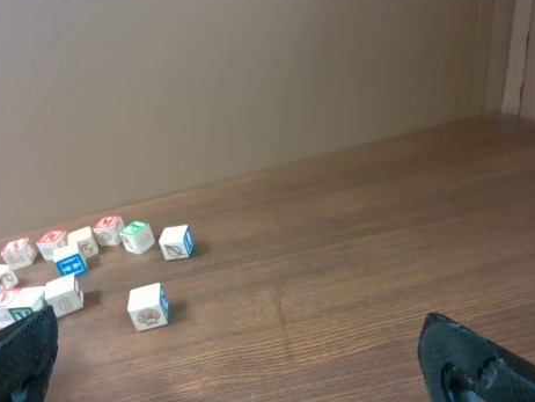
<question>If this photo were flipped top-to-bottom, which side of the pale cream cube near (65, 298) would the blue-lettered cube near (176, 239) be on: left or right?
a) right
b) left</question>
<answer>a) right</answer>
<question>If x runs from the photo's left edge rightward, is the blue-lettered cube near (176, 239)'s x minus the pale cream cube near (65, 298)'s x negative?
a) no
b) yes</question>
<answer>a) no</answer>
